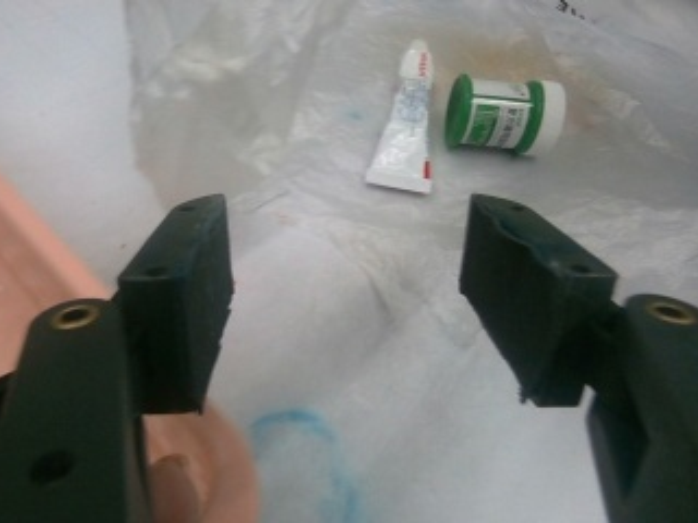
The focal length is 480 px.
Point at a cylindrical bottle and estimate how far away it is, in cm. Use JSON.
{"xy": [504, 114], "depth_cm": 25.1}
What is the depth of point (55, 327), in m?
0.07
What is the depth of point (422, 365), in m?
0.19
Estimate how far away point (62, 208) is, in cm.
22.4
